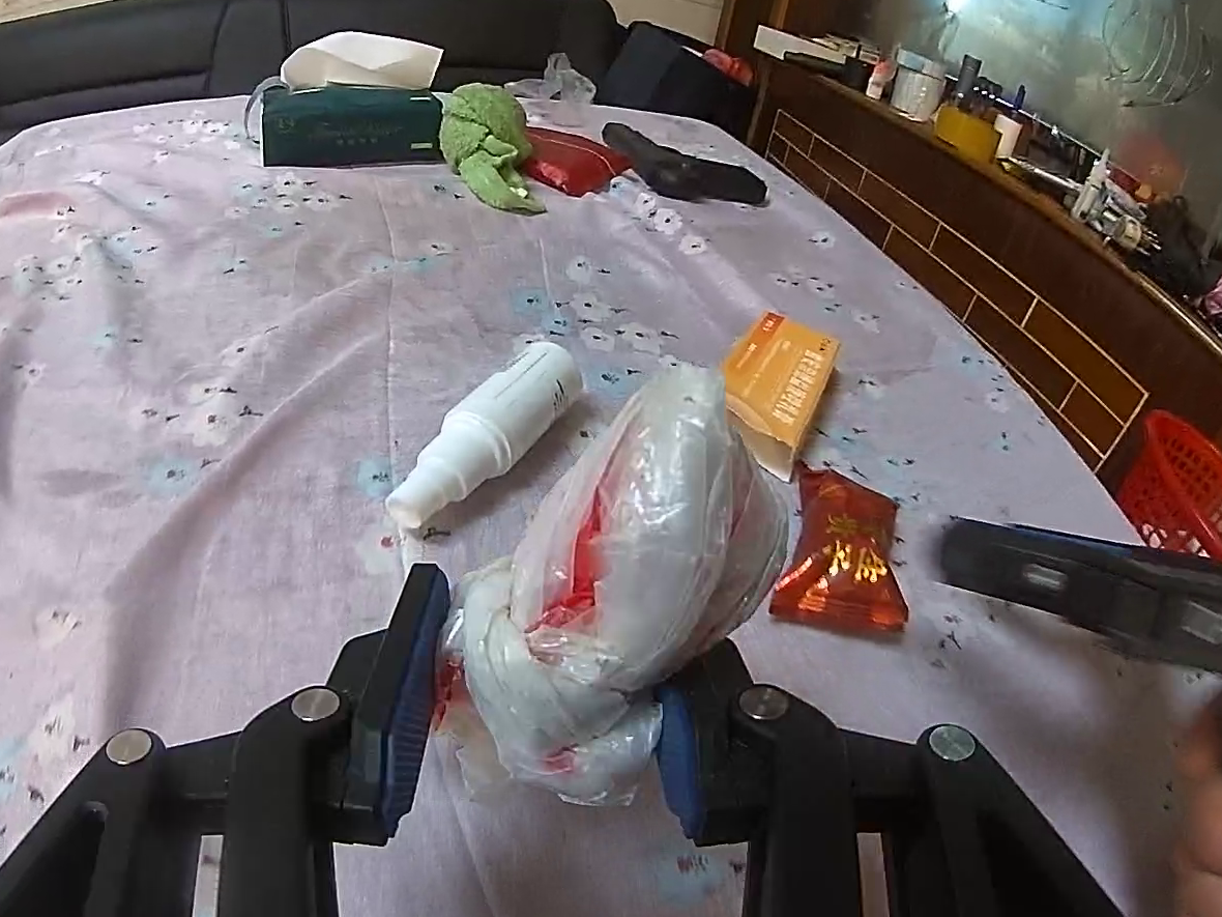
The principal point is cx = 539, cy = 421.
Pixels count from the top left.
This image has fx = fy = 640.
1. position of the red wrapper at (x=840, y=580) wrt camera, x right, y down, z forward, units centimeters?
(10.2, 5.6, 19.5)
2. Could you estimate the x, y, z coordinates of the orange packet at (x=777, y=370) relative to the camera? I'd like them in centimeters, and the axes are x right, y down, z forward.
(11.0, -2.2, 28.2)
